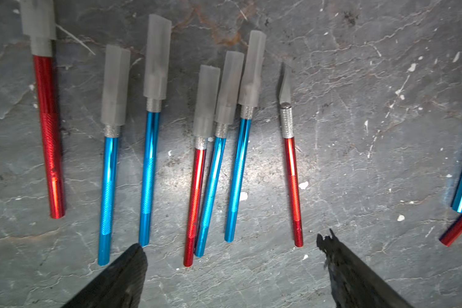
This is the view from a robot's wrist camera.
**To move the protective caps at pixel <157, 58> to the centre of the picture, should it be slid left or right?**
right

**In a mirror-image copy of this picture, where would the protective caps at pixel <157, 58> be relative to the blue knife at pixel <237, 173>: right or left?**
right

